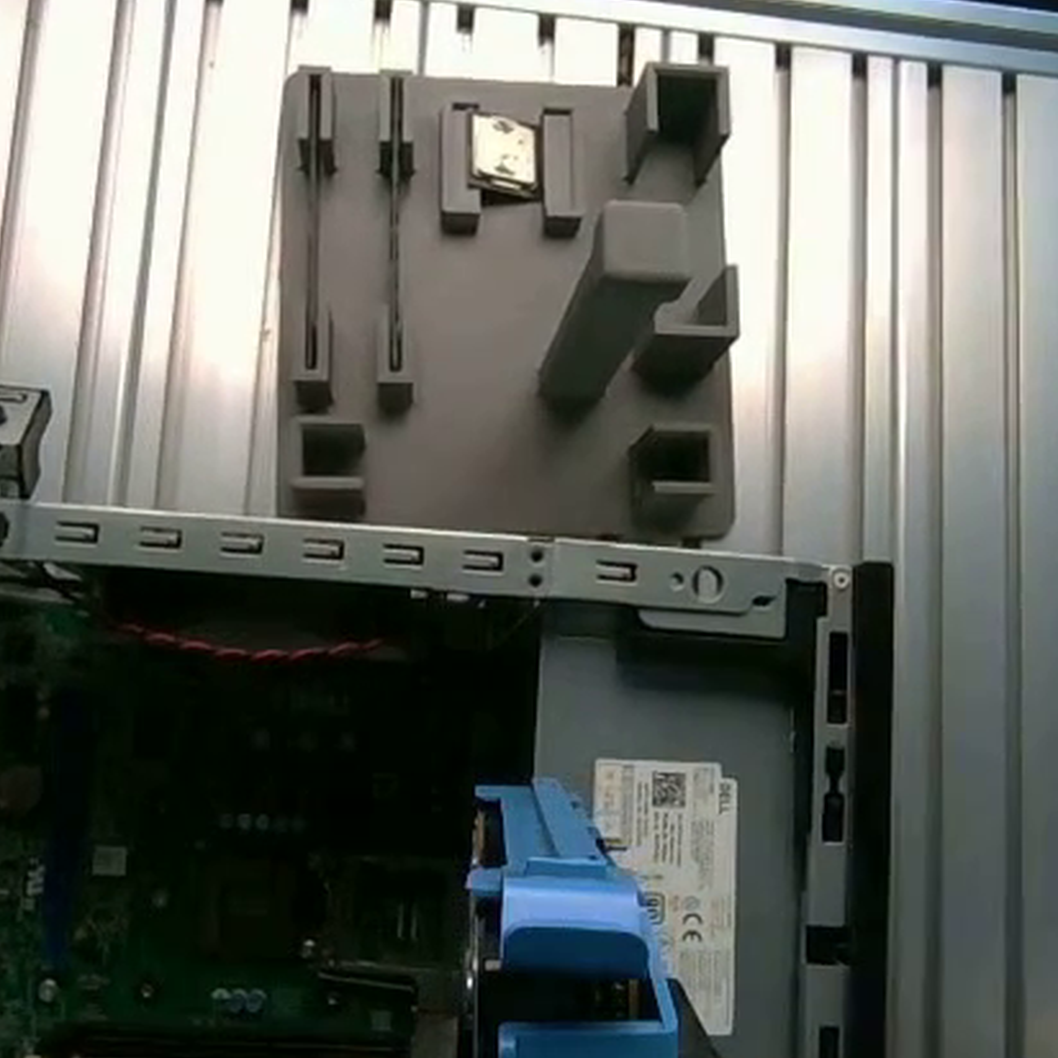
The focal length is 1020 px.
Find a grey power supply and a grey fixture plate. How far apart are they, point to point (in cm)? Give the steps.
Grey power supply: at (674, 843), depth ~ 29.5 cm
Grey fixture plate: at (507, 278), depth ~ 46.8 cm
Gap across the image ~ 22.7 cm
Depth gap = 46.8 - 29.5 = 17.3 cm
Total distance = sqrt(gap across the image**2 + depth gap**2) = sqrt(22.7**2 + 17.3**2) = 28.5 cm
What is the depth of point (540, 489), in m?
0.458
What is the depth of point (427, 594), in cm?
28.7
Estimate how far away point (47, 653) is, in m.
0.418
